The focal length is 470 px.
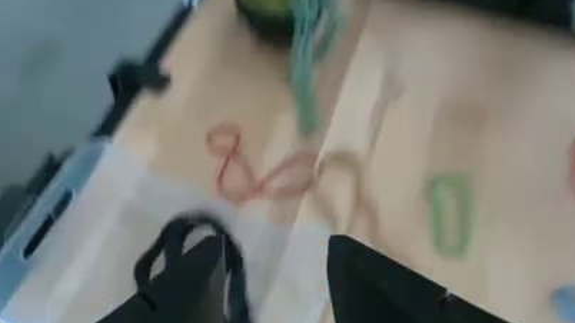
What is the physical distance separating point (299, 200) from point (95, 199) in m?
0.174

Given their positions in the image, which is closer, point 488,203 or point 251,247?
point 251,247

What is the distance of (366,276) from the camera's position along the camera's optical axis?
0.084 metres

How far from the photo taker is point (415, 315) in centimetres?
6.9

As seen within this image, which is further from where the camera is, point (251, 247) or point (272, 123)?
point (272, 123)

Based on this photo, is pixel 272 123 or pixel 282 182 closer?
pixel 282 182

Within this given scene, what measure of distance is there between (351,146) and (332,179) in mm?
41

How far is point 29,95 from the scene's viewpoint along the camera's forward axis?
4.506ft

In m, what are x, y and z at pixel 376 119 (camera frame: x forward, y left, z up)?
(0.456, -0.083, 0.040)

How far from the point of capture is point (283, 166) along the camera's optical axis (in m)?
0.415

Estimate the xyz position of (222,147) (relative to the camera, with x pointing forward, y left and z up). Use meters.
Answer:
(0.418, 0.060, 0.012)

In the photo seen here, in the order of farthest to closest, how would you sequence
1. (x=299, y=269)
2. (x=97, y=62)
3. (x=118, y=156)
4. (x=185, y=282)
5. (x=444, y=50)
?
(x=97, y=62) > (x=444, y=50) > (x=118, y=156) > (x=299, y=269) > (x=185, y=282)

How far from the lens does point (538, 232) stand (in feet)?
1.345

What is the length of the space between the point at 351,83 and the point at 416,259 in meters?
0.186

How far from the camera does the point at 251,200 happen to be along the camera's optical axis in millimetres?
393

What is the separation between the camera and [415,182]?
42.2 cm

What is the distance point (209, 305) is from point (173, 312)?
13 millimetres

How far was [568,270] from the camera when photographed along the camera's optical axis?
394mm

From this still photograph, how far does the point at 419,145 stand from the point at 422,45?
0.132m

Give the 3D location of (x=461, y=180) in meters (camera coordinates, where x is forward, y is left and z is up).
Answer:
(0.428, -0.151, -0.017)

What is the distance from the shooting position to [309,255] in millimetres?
373

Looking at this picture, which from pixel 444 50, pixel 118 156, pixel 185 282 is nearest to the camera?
pixel 185 282

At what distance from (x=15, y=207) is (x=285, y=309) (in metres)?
0.210
